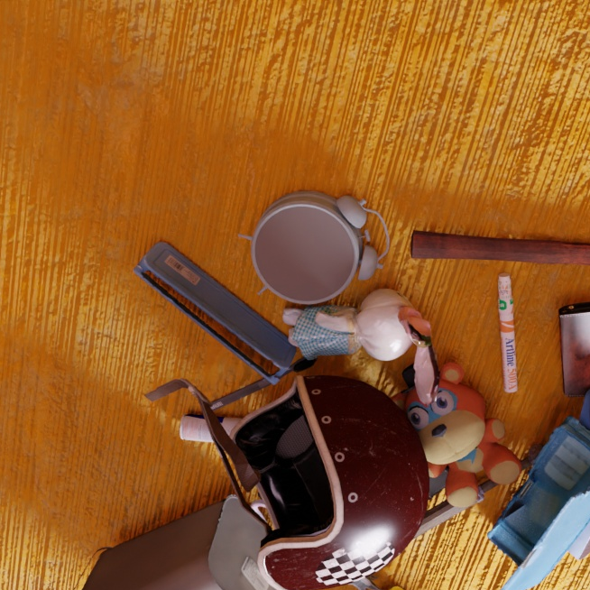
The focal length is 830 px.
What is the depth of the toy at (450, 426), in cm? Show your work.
Endpoints: (441, 367), (509, 484)
Physical span ≈ 15.9 cm
Apparent span = √((509 - 441)² + (484 - 367)²) = 135 px
Depth = focal length × physical span / apparent span = 830 × 15.9 / 135 = 97.8 cm
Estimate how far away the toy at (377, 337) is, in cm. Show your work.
Endpoints: (283, 311), (438, 369)
Physical span ≈ 18.8 cm
Apparent span = √((438 - 283)² + (369 - 311)²) = 165 px
Depth = focal length × physical span / apparent span = 830 × 18.8 / 165 = 94.6 cm
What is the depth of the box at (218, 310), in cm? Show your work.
Endpoints: (144, 254), (290, 367)
Physical span ≈ 21.3 cm
Apparent span = √((290 - 144)² + (367 - 254)²) = 185 px
Depth = focal length × physical span / apparent span = 830 × 21.3 / 185 = 95.6 cm
